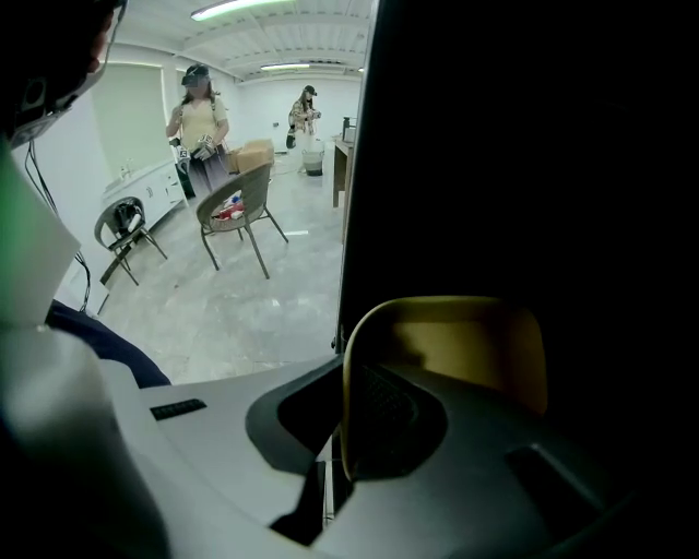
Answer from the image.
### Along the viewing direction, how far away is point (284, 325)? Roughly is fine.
85 cm

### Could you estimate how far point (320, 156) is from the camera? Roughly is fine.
255 cm

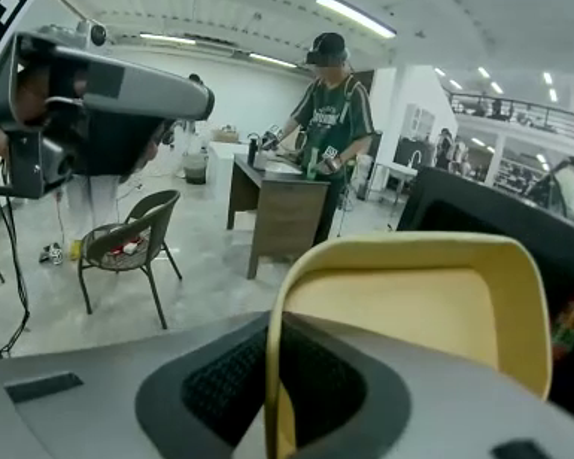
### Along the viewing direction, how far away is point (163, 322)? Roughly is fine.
108 cm

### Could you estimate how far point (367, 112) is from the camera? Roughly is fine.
118 cm

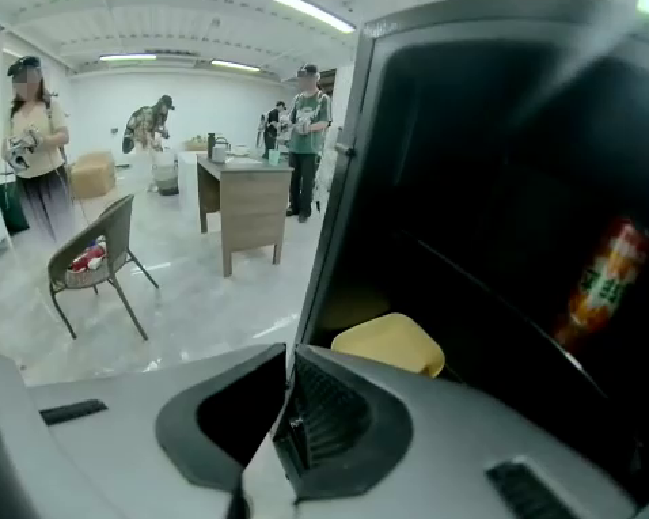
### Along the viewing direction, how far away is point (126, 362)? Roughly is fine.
66 cm

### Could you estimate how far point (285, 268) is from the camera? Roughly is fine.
159 cm

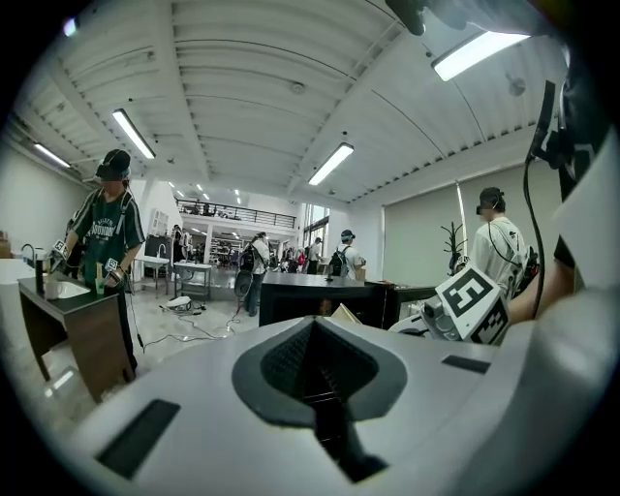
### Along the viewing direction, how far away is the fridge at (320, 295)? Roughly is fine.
37 cm

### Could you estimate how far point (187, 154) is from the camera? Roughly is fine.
197 cm

